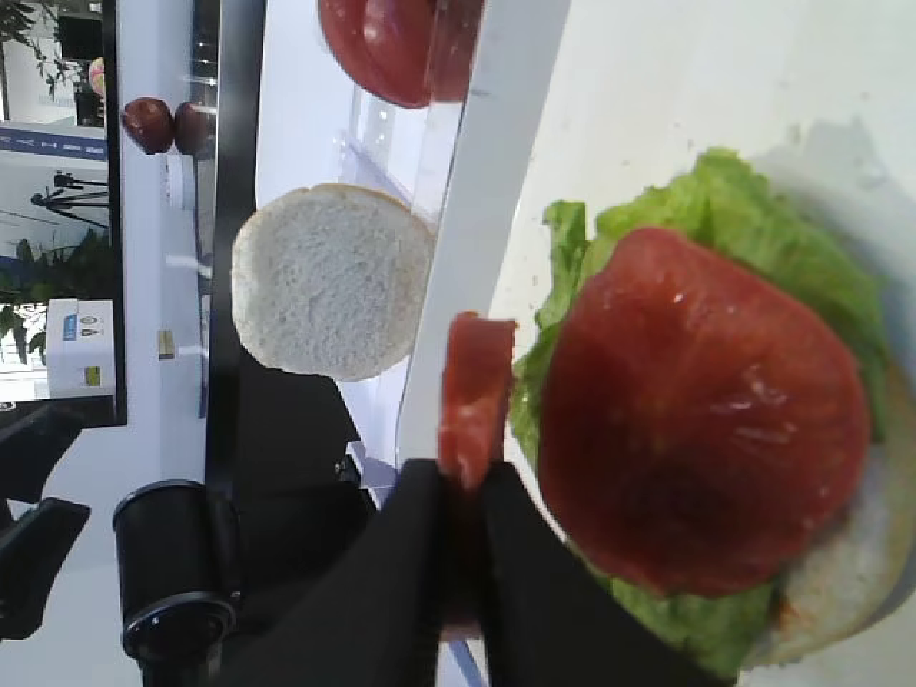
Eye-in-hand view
Any idea how wide the red tomato slice near column 704, row 414 is?
Options: 6.1 cm | 19.6 cm | 3.4 cm | 10.9 cm
-> 6.1 cm
